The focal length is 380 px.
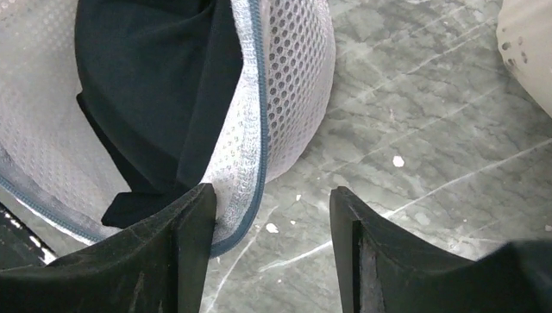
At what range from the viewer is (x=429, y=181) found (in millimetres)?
232

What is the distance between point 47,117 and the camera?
18.4cm

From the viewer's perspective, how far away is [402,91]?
22.7 cm

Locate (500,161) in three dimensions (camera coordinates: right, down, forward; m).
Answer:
(0.136, 0.003, 0.222)

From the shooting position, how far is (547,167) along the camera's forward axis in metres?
0.217

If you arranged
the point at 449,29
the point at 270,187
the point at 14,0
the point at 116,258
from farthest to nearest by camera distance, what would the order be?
the point at 270,187, the point at 449,29, the point at 14,0, the point at 116,258

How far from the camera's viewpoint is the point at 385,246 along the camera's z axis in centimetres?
8.3

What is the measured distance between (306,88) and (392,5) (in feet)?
0.378

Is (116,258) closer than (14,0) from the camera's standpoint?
Yes

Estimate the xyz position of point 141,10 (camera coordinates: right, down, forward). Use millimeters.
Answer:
(-66, -72, 183)

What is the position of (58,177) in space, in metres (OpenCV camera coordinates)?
(-0.102, 0.010, 0.177)

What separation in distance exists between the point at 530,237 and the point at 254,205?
0.189m

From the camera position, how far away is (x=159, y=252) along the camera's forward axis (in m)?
0.086

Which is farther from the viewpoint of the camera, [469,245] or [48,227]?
[48,227]

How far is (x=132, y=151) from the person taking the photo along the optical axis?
0.619 feet

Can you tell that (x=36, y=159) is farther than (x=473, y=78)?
No

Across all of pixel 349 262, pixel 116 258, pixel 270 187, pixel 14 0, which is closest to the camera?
pixel 116 258

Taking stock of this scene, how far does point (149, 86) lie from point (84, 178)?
5.5 centimetres

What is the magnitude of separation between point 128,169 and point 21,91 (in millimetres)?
60

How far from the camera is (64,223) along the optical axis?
17.0 centimetres

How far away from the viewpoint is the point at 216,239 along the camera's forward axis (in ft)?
0.463

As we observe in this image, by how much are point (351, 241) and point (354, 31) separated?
167mm

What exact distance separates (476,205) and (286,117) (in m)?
0.157
